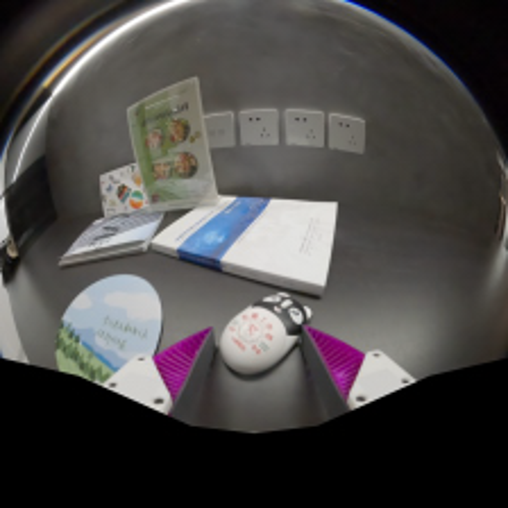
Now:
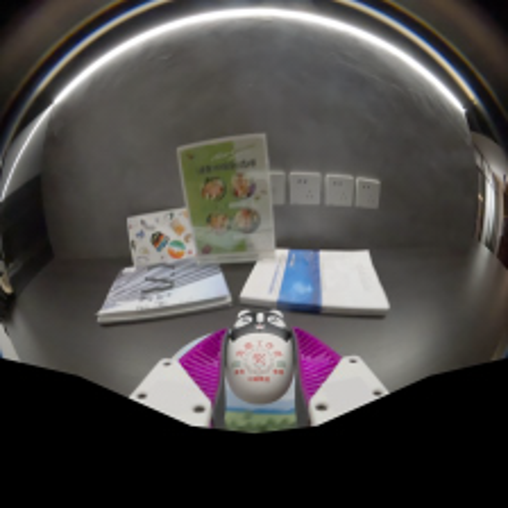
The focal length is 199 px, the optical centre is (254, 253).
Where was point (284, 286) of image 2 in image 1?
[196, 234]
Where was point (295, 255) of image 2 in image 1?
[241, 202]
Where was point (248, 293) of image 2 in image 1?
[159, 239]
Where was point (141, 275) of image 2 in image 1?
[102, 225]
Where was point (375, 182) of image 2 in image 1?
[357, 120]
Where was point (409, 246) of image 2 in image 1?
[414, 212]
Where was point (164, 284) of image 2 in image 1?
[111, 232]
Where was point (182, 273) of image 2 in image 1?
[130, 221]
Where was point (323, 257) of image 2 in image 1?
[271, 205]
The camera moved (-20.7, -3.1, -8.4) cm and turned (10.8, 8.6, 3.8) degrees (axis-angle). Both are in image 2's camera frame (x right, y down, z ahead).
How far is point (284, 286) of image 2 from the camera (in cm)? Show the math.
Match in image 1: (196, 234)
Lens distortion: small
With the camera's turn undone = (196, 234) rotated by (-10.8, -8.6, -3.8) degrees = (162, 277)
Disparity in x = 162 − 284 = -122 px
Pixels from centre = 162 − 254 = -92 px
Depth = (focal length × move right − pixels from centre × move ahead) / disparity = (199 × (-20.7) − (-92) × (-8.4)) / (-122) = (-4119.3 − 772.8) / (-122) = -4892.1 / (-122) = 40.1 cm
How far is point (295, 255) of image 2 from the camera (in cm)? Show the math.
Match in image 1: (241, 202)
Lens distortion: small
With the camera's turn undone = (241, 202) rotated by (-10.8, -8.6, -3.8) degrees = (209, 242)
Disparity in x = 209 − 295 = -86 px
Pixels from centre = 209 − 254 = -45 px
Depth = (focal length × move right − pixels from centre × move ahead) / disparity = (199 × (-20.7) − (-45) × (-8.4)) / (-86) = (-4119.3 − 378) / (-86) = -4497.3 / (-86) = 52.3 cm
